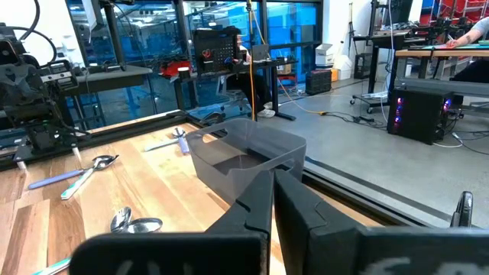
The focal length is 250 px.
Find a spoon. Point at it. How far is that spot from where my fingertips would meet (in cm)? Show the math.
Where the fingertips would meet: at (273, 179), depth ≈ 10.9 cm
Spoon: at (102, 160), depth ≈ 55.4 cm
Ahead = object depth - fingertip depth = 55.4 - 10.9 = 44.5 cm
Right of the fingertips ≈ -33.9 cm
Down from the fingertips ≈ 3.4 cm
Straight-line distance = √(ahead² + right² + down²) = √(44.5² + (-33.9)² + 3.4²) = 56.0 cm
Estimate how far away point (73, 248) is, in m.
0.326
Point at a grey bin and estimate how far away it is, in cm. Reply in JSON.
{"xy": [257, 148], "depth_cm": 50.5}
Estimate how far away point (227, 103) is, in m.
3.905
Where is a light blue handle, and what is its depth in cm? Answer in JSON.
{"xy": [69, 175], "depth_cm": 51.5}
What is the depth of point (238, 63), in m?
2.580
